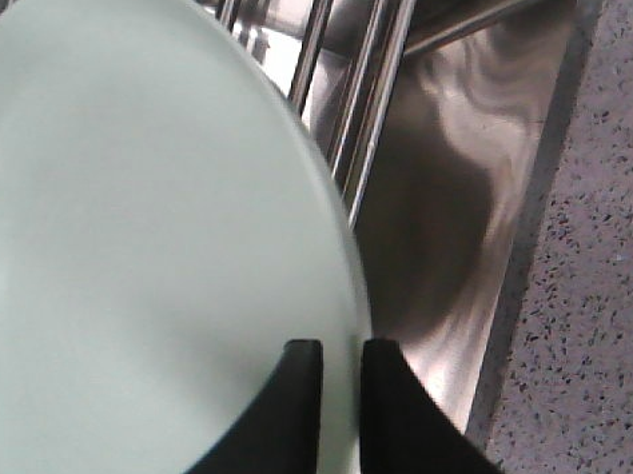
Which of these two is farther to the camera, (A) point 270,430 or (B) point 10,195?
(B) point 10,195

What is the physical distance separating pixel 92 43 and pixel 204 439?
97mm

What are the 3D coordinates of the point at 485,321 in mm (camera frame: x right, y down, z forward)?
(58, 29, 228)

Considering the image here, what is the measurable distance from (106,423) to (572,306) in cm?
14.9

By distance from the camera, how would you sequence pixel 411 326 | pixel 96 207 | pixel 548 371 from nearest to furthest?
1. pixel 96 207
2. pixel 548 371
3. pixel 411 326

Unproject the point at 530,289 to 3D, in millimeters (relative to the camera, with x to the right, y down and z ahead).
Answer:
(71, 17, 217)

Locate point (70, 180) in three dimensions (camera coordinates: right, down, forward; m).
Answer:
(-0.066, -0.015, 0.181)

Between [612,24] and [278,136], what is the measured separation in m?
0.147

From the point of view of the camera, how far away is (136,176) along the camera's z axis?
6.49 inches

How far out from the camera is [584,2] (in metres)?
0.224

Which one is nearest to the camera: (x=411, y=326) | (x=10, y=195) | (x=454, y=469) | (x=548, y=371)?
(x=454, y=469)

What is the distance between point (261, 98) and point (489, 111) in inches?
6.19

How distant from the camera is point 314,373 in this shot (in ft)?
0.329

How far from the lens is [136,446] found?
164 millimetres

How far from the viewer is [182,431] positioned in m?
0.158

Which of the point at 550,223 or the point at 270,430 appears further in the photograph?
the point at 550,223

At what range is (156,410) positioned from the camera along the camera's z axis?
162mm

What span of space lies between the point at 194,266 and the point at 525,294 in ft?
0.381

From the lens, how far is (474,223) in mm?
256

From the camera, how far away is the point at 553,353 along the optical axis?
0.221 m

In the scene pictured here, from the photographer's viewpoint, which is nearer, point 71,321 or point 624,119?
point 71,321

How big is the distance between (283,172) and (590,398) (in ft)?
0.498

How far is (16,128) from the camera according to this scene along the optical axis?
191 millimetres
